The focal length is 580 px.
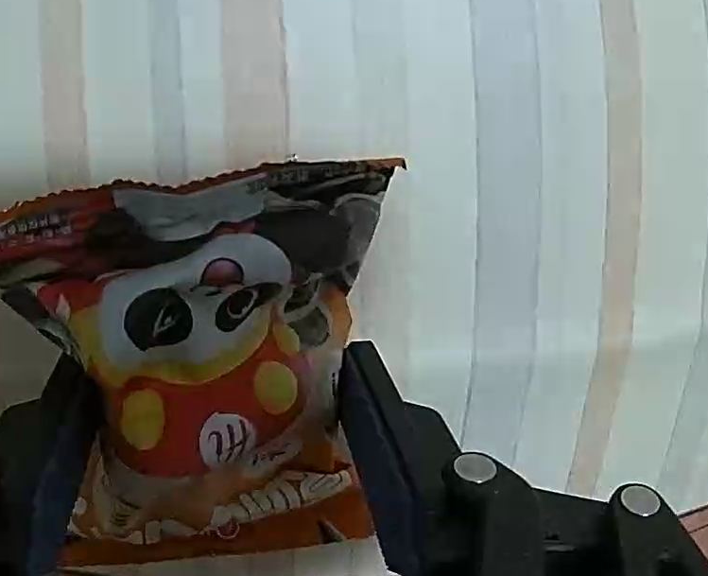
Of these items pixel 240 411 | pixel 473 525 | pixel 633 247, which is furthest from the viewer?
pixel 633 247

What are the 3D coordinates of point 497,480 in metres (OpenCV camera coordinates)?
(0.021, 0.027, 0.077)

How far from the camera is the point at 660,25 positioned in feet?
0.380

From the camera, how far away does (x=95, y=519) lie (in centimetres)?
9.2

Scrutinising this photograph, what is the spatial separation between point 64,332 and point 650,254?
0.128 meters

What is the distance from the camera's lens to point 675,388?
0.472 ft

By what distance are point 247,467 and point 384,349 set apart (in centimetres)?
4.2

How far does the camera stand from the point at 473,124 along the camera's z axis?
115mm

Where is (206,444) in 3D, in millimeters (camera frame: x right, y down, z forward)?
(-23, 26, 92)

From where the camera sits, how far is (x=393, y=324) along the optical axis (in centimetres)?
12.5

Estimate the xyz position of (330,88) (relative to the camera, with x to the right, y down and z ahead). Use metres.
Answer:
(-0.004, -0.039, 0.109)

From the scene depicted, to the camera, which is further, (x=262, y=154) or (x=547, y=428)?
(x=547, y=428)

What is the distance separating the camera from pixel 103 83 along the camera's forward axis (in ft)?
0.336

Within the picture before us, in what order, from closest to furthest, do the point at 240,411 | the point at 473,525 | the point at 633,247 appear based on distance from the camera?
the point at 473,525, the point at 240,411, the point at 633,247

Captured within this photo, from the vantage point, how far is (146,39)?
10.1cm

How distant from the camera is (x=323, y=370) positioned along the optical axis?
0.101m

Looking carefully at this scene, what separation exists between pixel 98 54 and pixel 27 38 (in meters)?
0.017

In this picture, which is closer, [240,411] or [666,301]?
[240,411]

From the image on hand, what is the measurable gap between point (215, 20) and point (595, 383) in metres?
0.122

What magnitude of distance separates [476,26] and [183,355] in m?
0.085

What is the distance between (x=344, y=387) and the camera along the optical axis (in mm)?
101

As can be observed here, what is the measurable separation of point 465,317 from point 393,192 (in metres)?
0.032
